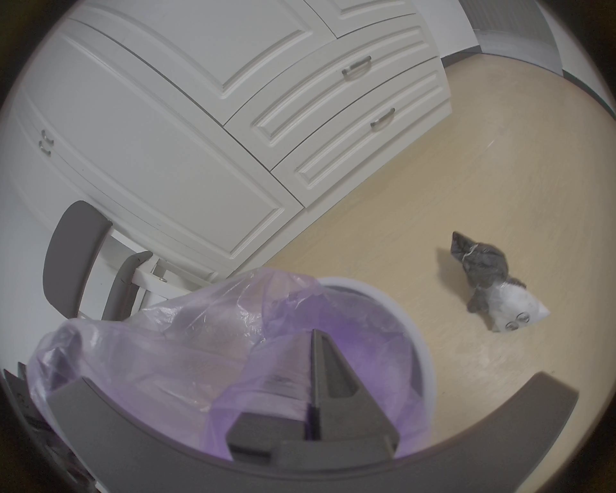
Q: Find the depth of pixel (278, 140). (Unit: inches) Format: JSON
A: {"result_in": 16.1}
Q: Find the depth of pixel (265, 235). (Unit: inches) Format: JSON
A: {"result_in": 24.2}
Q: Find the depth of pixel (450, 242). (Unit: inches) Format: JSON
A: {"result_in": 12.3}
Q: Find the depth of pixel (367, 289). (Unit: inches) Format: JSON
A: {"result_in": 5.4}
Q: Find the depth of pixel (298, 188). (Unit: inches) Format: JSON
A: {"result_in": 20.8}
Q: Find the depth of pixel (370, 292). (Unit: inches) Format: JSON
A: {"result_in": 5.2}
